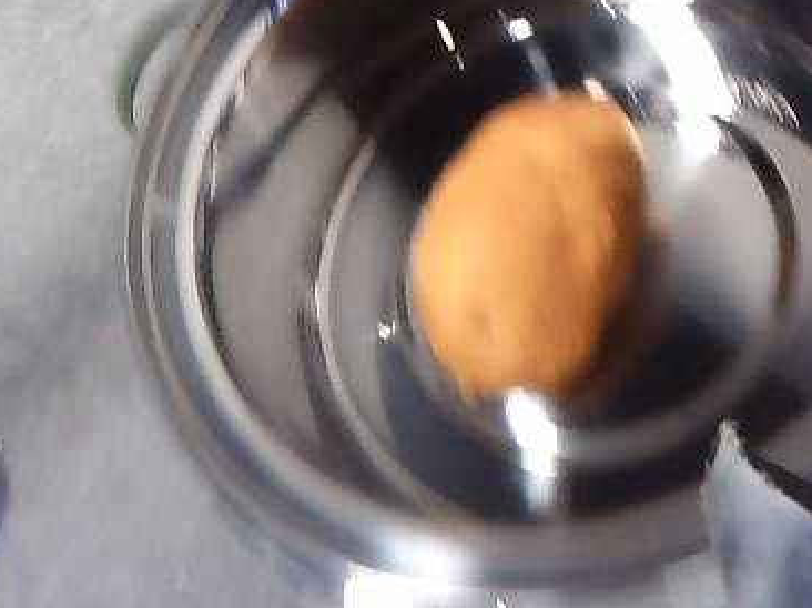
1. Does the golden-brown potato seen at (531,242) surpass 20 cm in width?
No
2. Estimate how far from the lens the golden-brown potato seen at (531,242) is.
27.7 cm, roughly.
